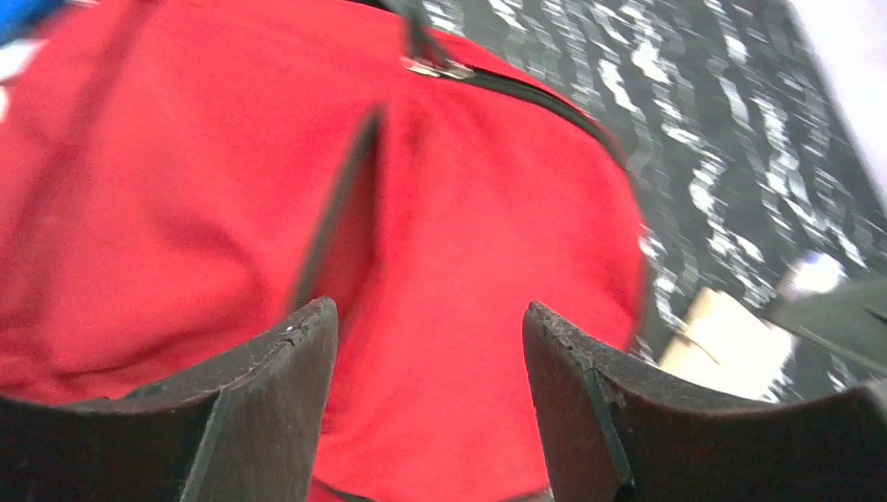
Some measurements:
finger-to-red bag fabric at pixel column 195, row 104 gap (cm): 20.1
